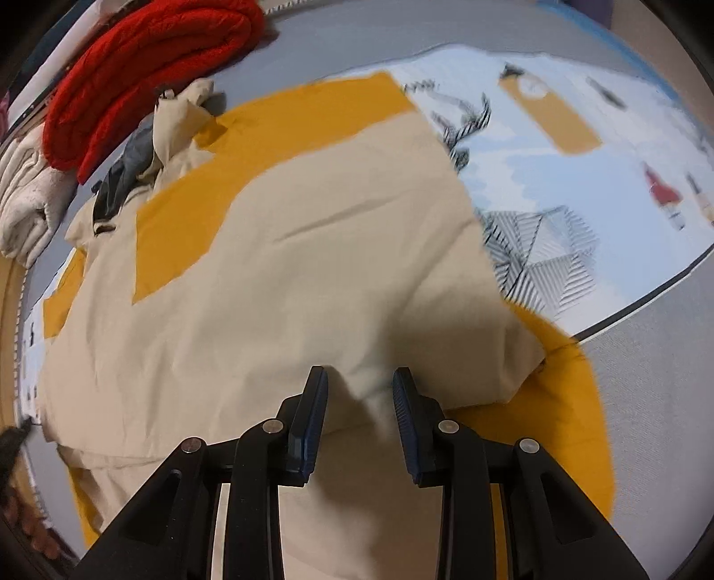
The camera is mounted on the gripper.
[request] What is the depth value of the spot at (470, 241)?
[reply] 11.8 cm
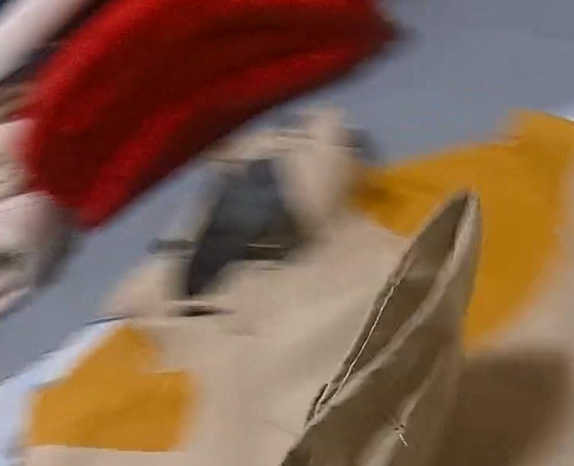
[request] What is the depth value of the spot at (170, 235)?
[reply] 59.1 cm
